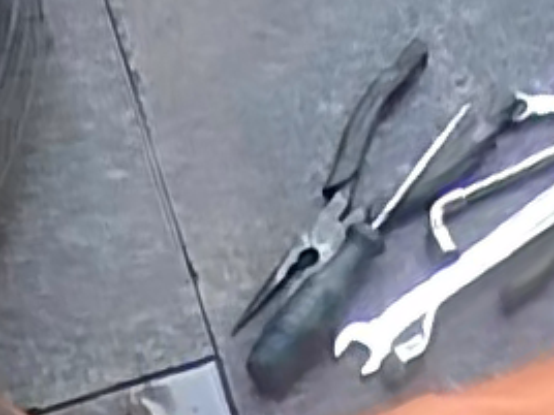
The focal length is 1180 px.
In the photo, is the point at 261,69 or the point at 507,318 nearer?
the point at 507,318

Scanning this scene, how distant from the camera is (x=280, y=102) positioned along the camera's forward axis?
684mm

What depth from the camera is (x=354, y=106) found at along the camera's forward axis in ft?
2.195

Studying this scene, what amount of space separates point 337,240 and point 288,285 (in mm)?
36

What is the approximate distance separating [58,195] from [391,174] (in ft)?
0.608

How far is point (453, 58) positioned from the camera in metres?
0.685

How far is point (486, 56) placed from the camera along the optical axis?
68.7cm

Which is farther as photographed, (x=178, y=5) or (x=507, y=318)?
(x=178, y=5)

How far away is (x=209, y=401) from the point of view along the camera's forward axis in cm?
60.4

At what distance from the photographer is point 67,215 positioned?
2.162 feet

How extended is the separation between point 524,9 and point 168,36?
214 millimetres

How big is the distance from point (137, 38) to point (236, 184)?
0.388 ft

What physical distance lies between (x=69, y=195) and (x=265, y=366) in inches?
6.30

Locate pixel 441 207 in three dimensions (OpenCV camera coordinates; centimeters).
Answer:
(8.8, 0.0, 63.0)

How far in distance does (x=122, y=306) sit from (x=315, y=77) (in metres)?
0.175

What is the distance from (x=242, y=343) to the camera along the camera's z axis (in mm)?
612

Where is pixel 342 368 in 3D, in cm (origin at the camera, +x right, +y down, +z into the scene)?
(3.3, 8.3, 60.1)

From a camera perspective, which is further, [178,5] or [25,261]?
[178,5]

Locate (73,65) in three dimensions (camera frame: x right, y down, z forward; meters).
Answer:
(-0.118, -0.083, 0.698)

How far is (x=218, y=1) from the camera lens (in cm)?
72.5

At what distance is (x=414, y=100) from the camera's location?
0.671 metres
